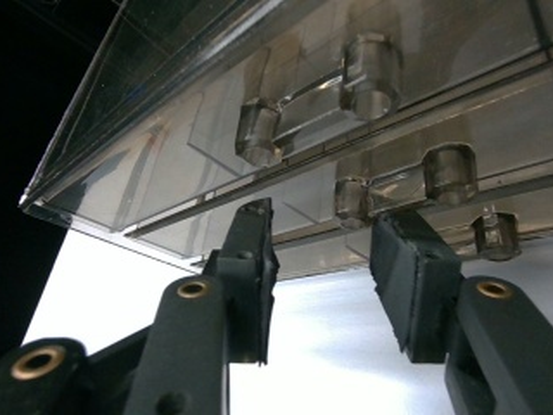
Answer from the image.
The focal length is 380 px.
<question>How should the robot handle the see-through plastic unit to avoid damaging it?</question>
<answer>Grip a handle gently and pull slowly and straight, so the plastic doesn't scratch or crack.</answer>
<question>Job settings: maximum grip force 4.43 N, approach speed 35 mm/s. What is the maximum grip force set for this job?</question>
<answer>4.43 N</answer>
<question>Which one is less deep in the scene, point 83,325 or point 458,223? Answer in a sentence.</question>
<answer>That's point 458,223.</answer>
<question>does point 332,319 sit closer to the lens than point 268,114 does
Yes or no?</question>
<answer>No.</answer>
<question>How far does the drawer handle at pixel 405,184 lie from the point of view of this shot? (Unit: cm) Answer in a sentence.</question>
<answer>The depth is 8.5 centimeters.</answer>
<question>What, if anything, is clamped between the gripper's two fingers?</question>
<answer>Nothing</answer>
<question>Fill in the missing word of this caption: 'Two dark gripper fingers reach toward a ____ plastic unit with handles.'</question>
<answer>Transparent</answer>
<question>Where along the depth axis is point 415,236, counting from the camera? (Unit: cm) Tell me briefly.</question>
<answer>Somewhere near 7.8 centimeters.</answer>
